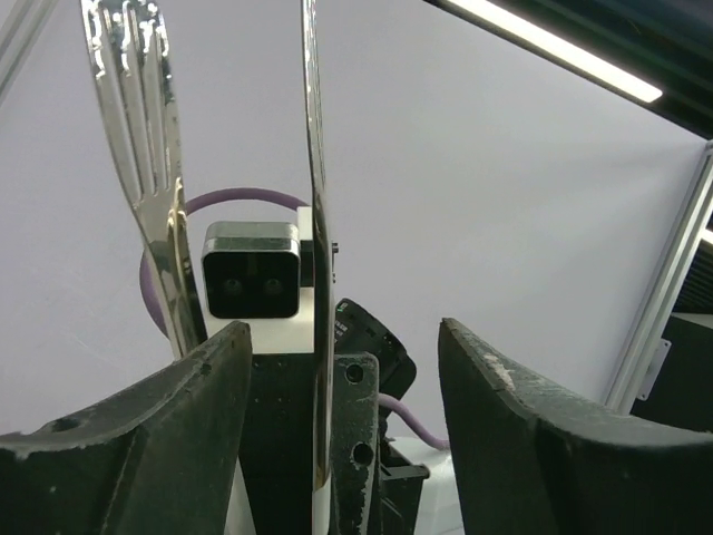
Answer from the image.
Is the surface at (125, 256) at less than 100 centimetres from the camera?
Yes
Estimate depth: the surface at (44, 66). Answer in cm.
Looks like 69.2 centimetres.
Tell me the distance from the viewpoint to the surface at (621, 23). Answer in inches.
Close to 81.4 inches.
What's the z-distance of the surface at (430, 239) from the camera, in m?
It's about 0.726 metres away.
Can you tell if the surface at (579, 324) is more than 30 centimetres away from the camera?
Yes
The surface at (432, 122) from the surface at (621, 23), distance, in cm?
approx 187.1 centimetres
